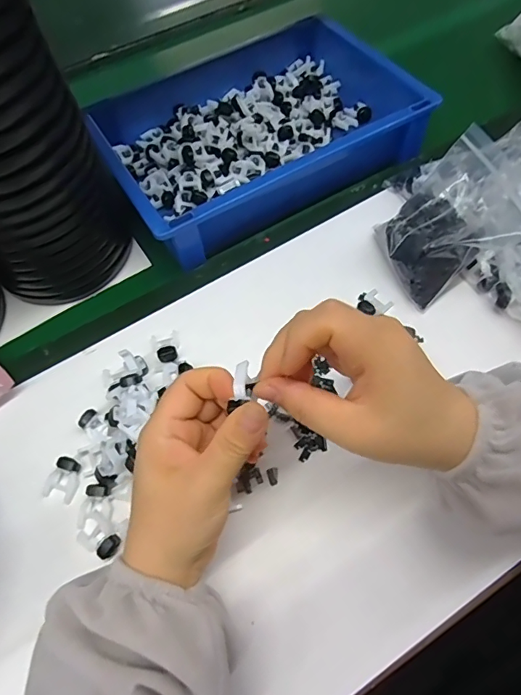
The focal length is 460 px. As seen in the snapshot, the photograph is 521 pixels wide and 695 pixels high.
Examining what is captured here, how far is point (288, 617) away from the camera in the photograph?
295mm

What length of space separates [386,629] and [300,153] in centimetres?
42.6

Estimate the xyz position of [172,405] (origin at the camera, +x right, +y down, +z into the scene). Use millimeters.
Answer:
(-49, 32, 258)

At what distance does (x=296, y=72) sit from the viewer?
550 mm

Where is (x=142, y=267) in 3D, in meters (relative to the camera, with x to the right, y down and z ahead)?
(-0.116, -0.079, 0.456)

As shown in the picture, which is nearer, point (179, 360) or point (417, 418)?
point (417, 418)

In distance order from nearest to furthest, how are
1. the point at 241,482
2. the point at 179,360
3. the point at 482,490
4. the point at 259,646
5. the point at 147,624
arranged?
the point at 147,624 < the point at 482,490 < the point at 259,646 < the point at 241,482 < the point at 179,360

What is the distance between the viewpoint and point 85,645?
8.89 inches

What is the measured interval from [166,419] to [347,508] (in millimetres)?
151

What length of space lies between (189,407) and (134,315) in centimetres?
17.9

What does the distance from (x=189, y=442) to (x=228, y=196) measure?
28.0 cm

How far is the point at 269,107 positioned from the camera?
51.7cm

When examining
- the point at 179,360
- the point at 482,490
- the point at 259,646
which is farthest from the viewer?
the point at 179,360

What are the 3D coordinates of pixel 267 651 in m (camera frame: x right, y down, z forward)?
(0.004, 0.186, 0.283)

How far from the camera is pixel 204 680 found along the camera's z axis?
0.221 m

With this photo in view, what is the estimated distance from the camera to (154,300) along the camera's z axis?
421 mm

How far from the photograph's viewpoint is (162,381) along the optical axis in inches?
14.70

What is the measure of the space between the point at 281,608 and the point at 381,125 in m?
0.434

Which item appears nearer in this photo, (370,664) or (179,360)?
(370,664)

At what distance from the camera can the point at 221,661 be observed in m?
0.228

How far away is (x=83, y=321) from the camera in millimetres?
423

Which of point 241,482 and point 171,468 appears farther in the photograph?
point 241,482

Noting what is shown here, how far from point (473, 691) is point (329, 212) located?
0.445 metres
